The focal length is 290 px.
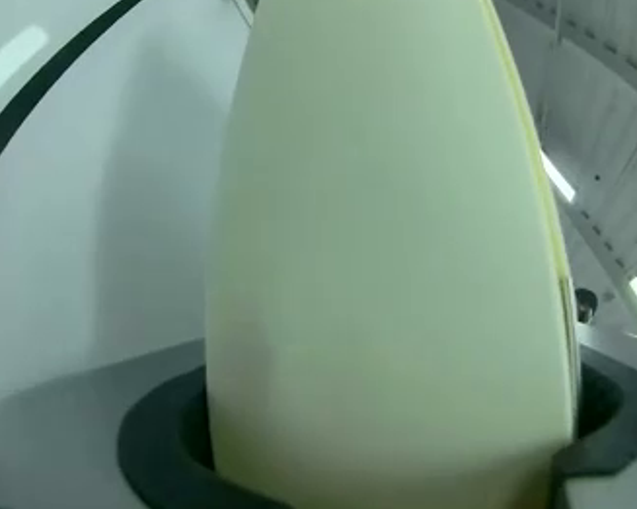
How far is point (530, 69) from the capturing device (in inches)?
91.09

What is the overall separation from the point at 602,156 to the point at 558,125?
0.73 meters

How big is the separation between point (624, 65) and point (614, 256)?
7.380 ft

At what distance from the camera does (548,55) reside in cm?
190.9

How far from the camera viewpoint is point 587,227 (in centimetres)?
259.5

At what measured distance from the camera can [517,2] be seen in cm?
174.2

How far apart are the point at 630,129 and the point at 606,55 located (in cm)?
67.6

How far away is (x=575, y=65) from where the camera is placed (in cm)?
161.6

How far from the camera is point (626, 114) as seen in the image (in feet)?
4.39

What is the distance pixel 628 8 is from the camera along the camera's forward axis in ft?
2.60

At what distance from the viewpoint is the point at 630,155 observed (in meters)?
1.51

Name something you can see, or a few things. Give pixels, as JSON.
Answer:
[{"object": "box", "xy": [384, 277]}]

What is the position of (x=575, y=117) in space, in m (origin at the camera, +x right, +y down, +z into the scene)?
(2.551, -1.283, 2.003)

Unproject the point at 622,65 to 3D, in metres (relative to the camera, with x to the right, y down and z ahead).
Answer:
(2.130, -1.268, 1.084)
